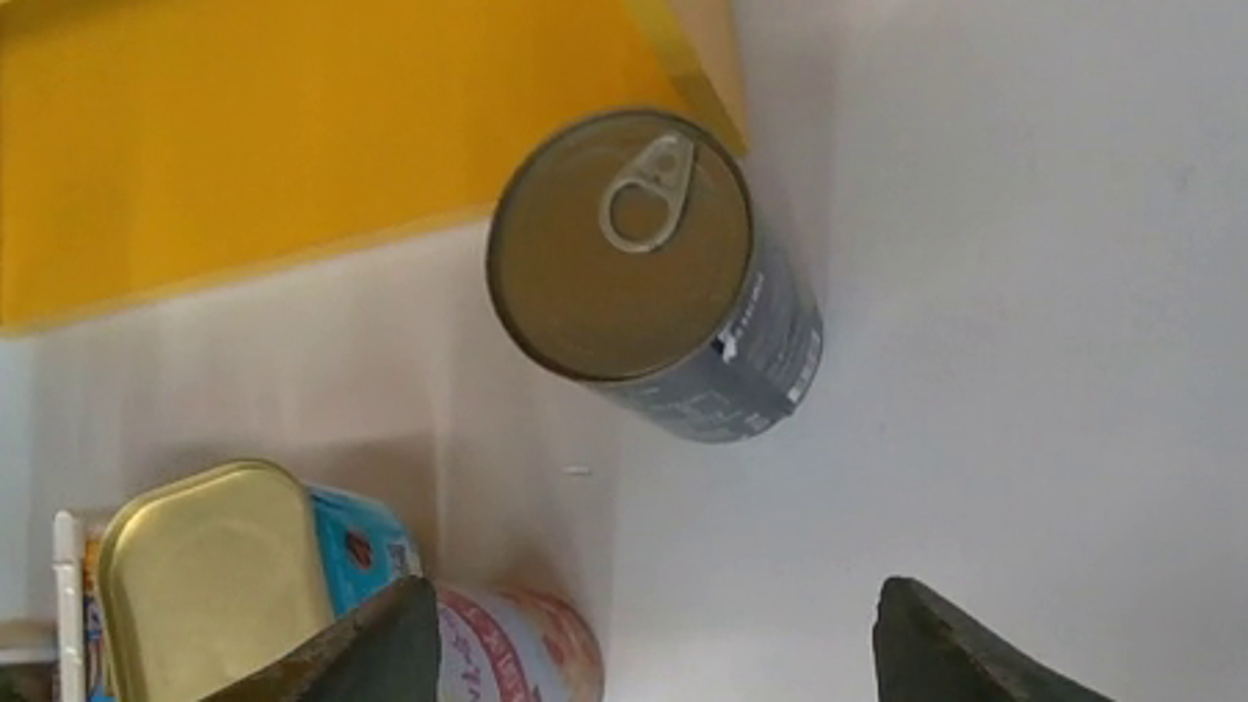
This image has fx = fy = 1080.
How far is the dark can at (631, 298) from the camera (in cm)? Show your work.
Actual size: about 6.8 cm
Opposite edges: (531, 356), (759, 226)
Apparent size = sqrt((759 - 531)^2 + (356 - 226)^2) = 262 px
Distance = focal length * actual size / apparent size = 1080 * 6.8 / 262 = 28.0 cm
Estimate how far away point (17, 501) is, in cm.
46.8
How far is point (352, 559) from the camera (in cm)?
23.4
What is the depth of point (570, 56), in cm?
40.2
